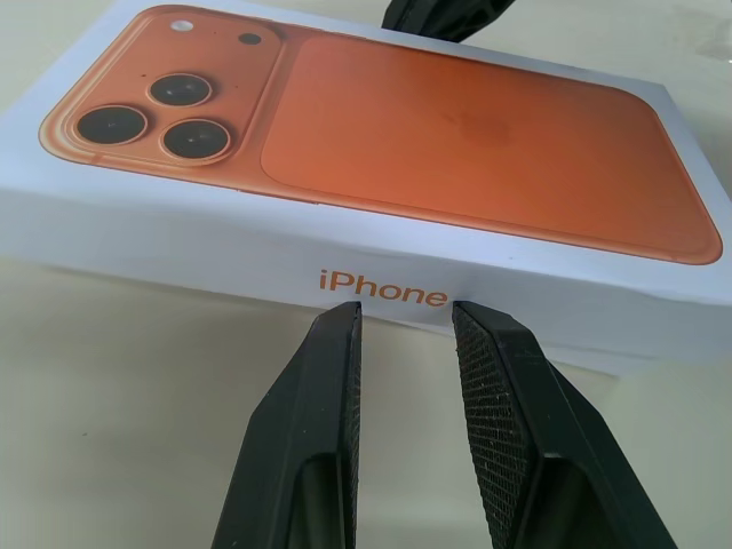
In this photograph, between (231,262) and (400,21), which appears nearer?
(231,262)

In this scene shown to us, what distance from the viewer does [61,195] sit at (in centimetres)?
9.1

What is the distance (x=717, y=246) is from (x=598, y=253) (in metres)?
0.034

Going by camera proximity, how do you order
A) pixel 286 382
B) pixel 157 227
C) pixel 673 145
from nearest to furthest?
pixel 286 382, pixel 157 227, pixel 673 145

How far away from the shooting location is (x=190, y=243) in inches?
3.85

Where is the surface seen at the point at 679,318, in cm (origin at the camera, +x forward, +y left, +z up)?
(10.0, -7.1, -0.9)

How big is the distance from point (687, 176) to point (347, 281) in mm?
100

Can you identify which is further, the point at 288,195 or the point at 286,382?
the point at 288,195

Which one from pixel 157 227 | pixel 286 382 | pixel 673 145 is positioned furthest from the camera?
pixel 673 145

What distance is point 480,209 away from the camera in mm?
101

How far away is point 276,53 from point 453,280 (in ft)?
0.281

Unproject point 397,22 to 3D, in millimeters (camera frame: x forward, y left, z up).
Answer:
(151, -11, 86)

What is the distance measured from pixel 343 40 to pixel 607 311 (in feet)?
0.358

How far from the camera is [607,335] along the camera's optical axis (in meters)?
0.107

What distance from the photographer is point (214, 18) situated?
136 millimetres

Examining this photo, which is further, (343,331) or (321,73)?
(321,73)

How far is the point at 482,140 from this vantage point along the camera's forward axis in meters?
0.117

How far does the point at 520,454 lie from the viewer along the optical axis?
0.198 ft

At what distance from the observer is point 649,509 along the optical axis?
2.16 inches

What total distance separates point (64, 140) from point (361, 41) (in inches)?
3.52

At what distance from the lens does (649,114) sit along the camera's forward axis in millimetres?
140

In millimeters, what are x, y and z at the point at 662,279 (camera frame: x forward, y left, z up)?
(96, -64, -1)

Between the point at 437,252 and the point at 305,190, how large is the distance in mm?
31
